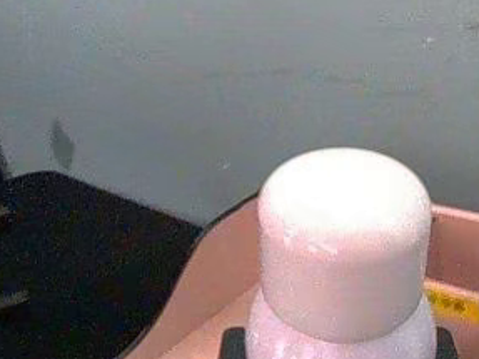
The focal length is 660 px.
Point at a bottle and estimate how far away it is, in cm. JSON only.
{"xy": [341, 334], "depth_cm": 12.1}
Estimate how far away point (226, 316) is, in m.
0.392
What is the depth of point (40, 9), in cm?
75.8
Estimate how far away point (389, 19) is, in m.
0.439
